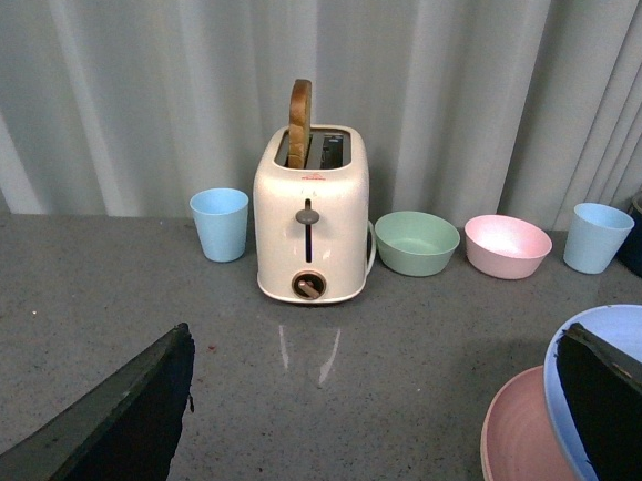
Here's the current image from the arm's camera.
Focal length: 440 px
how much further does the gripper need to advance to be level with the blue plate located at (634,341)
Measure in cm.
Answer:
18.7
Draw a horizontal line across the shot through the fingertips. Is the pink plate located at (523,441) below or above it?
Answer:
below
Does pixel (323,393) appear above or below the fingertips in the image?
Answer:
below
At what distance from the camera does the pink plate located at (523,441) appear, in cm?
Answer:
38.3
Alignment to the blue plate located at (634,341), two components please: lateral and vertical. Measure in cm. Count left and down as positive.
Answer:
(-23.1, 17.1)
